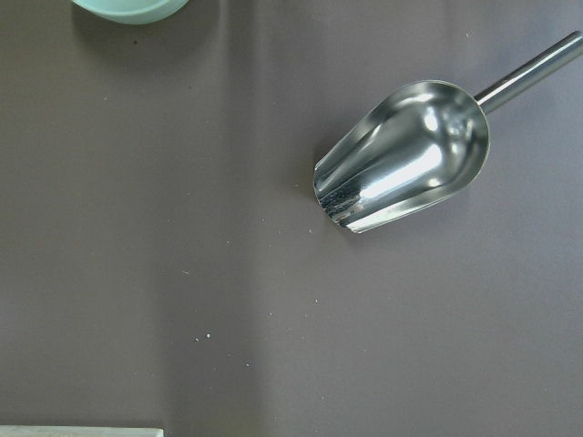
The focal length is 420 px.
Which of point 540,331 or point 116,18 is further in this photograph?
point 540,331

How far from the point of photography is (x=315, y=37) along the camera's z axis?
0.380m

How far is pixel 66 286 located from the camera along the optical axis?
15.06 inches

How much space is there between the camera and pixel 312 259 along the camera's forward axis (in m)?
0.378

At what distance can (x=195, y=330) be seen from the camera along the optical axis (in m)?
0.379

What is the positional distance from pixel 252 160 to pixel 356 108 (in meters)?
0.104

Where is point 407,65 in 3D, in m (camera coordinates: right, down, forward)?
(0.103, -0.137, 0.378)

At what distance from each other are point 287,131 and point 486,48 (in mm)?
193

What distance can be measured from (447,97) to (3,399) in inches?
18.54

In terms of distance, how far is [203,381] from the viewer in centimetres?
37.8

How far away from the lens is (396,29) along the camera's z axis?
1.243ft

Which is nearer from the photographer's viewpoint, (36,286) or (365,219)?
(365,219)

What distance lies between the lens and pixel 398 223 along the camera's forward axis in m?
0.376

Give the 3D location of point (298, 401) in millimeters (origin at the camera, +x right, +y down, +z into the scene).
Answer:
(5, 164, 376)

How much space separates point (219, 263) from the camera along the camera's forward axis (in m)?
0.380

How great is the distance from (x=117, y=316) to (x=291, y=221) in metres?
0.179

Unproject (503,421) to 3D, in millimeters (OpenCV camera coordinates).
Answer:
(186, 181, 371)

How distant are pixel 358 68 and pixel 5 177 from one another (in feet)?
1.105

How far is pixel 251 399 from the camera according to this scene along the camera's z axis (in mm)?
377

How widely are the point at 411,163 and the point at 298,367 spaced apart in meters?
0.204

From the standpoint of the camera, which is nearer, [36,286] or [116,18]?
[116,18]
